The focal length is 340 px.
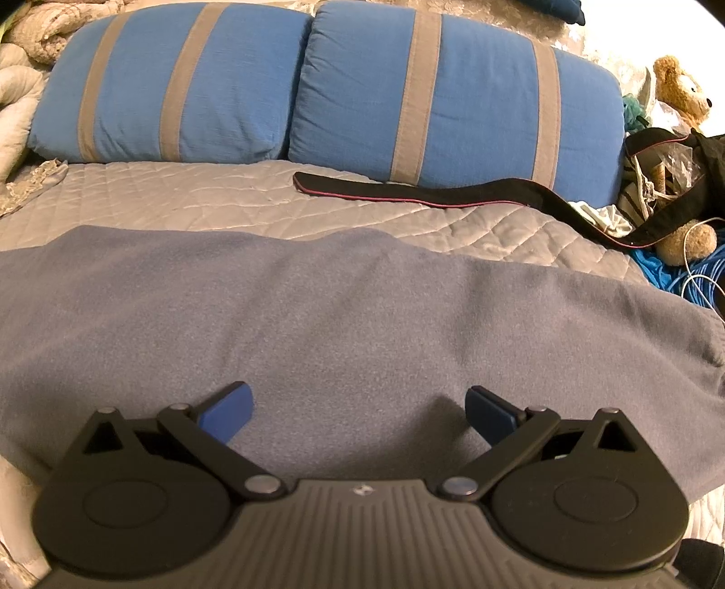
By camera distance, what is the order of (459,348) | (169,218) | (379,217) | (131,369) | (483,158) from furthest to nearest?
(483,158) → (379,217) → (169,218) → (459,348) → (131,369)

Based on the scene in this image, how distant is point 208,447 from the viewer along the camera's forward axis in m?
0.068

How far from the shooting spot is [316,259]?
0.733ft

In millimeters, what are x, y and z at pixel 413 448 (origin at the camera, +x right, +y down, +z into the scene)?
(23, 61, 136)

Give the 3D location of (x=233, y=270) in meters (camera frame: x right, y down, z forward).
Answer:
(-0.079, -0.023, 0.201)

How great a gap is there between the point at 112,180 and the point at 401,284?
506 mm

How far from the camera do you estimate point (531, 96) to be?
411mm

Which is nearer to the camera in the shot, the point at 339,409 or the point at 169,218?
the point at 339,409

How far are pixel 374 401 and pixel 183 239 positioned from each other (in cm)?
16.8

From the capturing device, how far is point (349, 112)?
0.446 metres

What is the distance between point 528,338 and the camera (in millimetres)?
187

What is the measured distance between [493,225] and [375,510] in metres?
0.406

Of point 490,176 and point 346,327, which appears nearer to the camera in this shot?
point 346,327

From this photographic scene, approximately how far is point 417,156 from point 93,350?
46.7cm

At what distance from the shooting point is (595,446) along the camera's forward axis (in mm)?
63

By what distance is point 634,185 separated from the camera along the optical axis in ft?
1.397

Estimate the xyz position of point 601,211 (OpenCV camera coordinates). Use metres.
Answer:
(0.390, -0.154, 0.428)

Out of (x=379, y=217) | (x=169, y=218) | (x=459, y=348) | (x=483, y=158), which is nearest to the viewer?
(x=459, y=348)

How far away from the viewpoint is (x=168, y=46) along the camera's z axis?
38.2 centimetres

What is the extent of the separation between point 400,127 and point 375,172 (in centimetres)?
8.0

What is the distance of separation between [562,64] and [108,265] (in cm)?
68.4

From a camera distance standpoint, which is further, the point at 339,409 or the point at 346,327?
the point at 346,327

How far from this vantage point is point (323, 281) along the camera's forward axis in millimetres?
210
